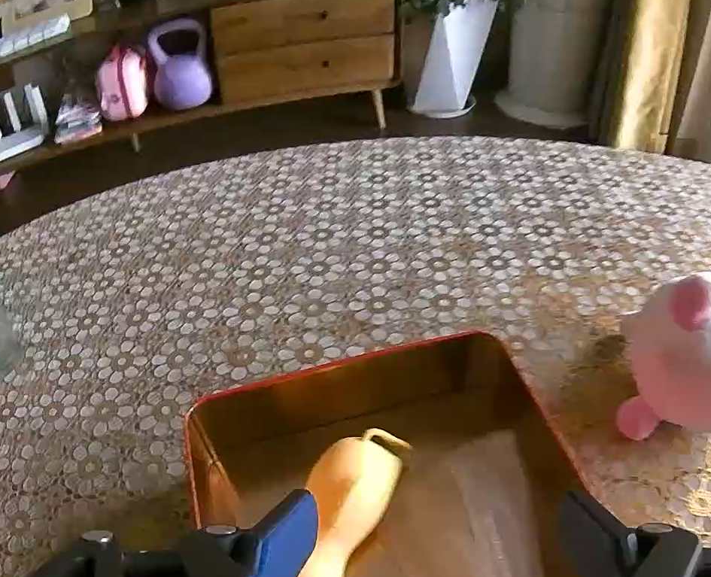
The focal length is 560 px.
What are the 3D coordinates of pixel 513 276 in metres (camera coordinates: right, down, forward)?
(0.127, -0.011, 0.443)

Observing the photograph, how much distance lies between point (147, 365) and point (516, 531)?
0.283 metres

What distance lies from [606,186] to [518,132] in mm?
1219

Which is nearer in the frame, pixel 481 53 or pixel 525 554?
pixel 525 554

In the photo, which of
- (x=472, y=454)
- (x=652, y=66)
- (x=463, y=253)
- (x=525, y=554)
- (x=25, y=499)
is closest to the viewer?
(x=525, y=554)

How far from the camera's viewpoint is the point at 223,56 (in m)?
1.443

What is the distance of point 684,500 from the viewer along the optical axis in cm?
28.3

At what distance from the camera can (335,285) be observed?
0.445 m

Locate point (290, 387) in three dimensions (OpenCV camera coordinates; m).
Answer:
(-0.036, 0.053, 0.302)

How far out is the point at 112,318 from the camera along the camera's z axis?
0.436m

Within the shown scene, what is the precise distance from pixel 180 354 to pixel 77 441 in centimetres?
10.0

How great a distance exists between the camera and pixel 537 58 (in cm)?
159.4

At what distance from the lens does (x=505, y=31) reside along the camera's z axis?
168.7cm

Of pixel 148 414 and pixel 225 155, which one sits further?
pixel 225 155

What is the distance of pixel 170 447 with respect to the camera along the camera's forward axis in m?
0.340

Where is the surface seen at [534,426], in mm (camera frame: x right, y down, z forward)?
(93, 71, 276)

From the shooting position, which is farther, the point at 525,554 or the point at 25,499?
the point at 25,499

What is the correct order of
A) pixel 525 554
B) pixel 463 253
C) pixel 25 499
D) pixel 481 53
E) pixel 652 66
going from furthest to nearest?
pixel 481 53
pixel 652 66
pixel 463 253
pixel 25 499
pixel 525 554

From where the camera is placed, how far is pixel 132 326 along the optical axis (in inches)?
16.77

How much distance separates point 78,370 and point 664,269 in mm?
495

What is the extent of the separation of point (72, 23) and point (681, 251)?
173.5 centimetres

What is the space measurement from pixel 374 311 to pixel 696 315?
0.228 metres

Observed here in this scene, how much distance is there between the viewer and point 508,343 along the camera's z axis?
1.276 feet
